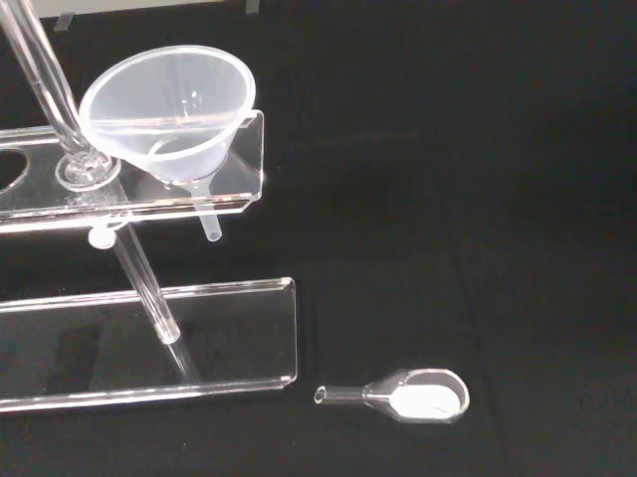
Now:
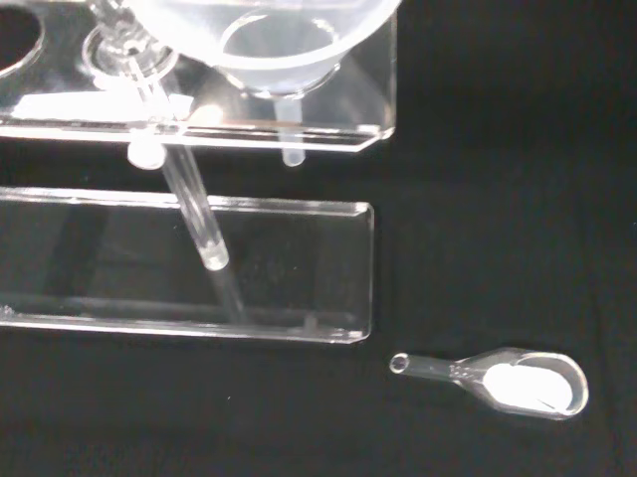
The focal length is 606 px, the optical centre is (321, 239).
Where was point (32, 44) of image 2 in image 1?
[20, 172]
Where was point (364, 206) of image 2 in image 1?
[288, 280]
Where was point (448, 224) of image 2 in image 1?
[355, 286]
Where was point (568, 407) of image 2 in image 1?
[458, 412]
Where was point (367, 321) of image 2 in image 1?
[294, 367]
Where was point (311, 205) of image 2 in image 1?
[246, 285]
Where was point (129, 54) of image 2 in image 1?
[87, 170]
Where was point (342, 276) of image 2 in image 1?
[274, 336]
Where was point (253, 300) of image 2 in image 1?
[202, 364]
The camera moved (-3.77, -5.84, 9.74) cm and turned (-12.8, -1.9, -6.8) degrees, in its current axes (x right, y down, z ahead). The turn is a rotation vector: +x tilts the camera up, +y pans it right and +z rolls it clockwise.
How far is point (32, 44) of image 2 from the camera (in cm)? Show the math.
Match in image 1: (20, 172)
Lens distortion: small
Corrected for the turn = (20, 172) rotated by (12.8, 1.9, 6.8) degrees = (47, -5)
Parallax in y = -5 - 44 = -49 px
Pixels from centre = -5 - 239 = -244 px
Depth = (focal length * move down - pixels from centre * move ahead) / parallax = (606 * (-5.84) - (-244) * 9.74) / (-49) = (-3539.04 - (-2376.56)) / (-49) = -1162.48 / (-49) = 23.7 cm
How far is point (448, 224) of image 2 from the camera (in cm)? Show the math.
Match in image 1: (355, 286)
Lens distortion: small
Corrected for the turn = (355, 286) rotated by (12.8, 1.9, 6.8) degrees = (378, 155)
Parallax in x = 378 - 448 = -70 px
Pixels from centre = 378 - 321 = 57 px
Depth = (focal length * move right - pixels from centre * move ahead) / parallax = (606 * (-3.77) - 57 * 9.74) / (-70) = (-2284.62 - 555.18) / (-70) = -2839.8 / (-70) = 40.6 cm
